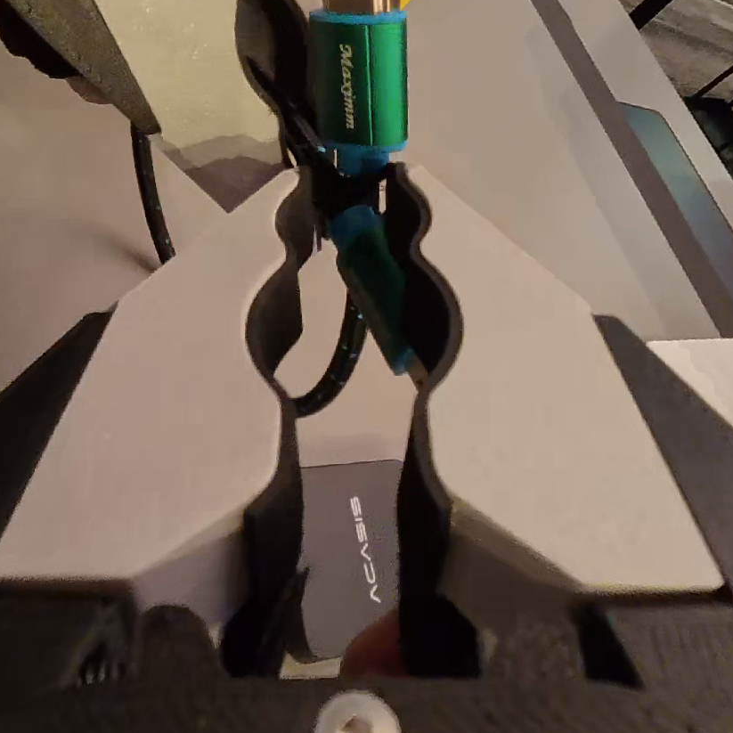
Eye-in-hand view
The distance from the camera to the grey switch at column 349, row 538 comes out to 26.6 centimetres.
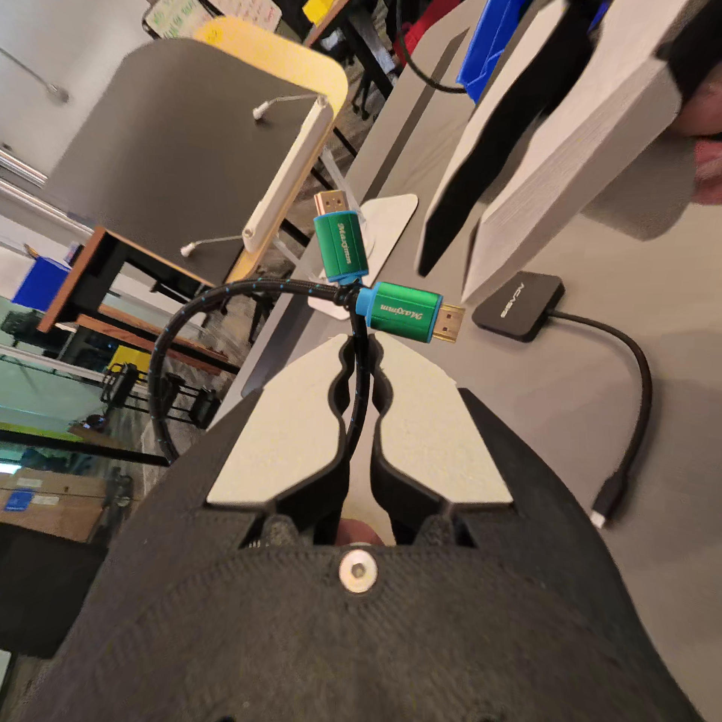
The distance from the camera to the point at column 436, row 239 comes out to 12.9 centimetres.
